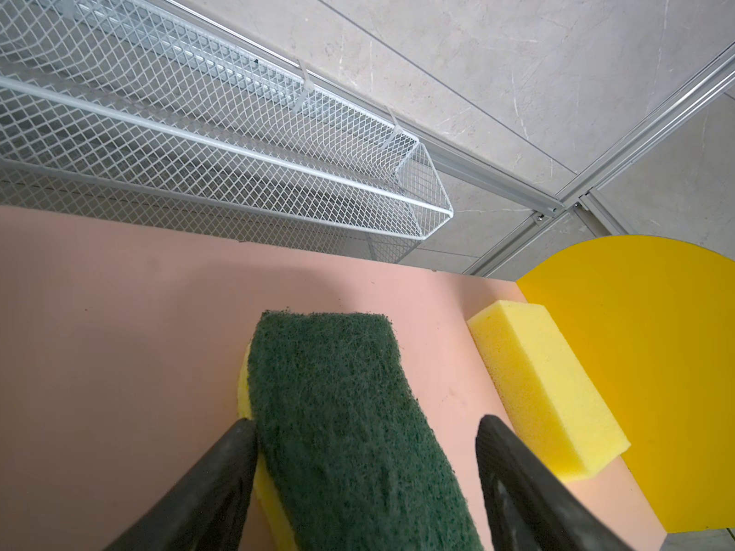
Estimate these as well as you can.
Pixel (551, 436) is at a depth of 178 mm.
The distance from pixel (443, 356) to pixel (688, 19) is 522 mm.
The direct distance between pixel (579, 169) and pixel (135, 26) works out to 656 mm.
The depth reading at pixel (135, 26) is 201 mm.
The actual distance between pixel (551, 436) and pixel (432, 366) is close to 75 mm.
